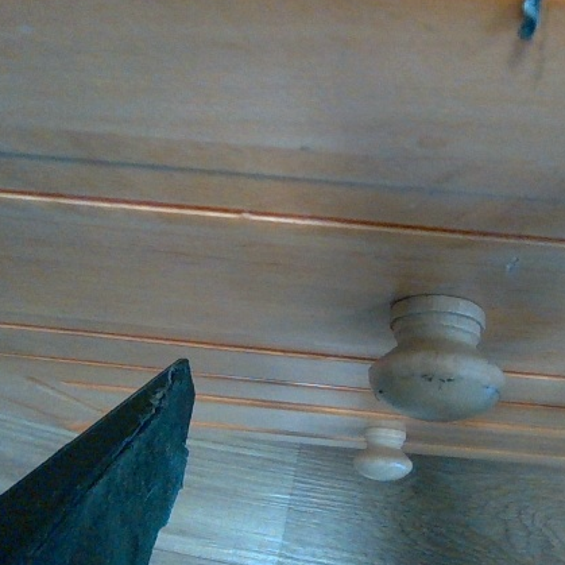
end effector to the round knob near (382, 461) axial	82 mm.
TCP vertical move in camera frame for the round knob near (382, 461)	Down.
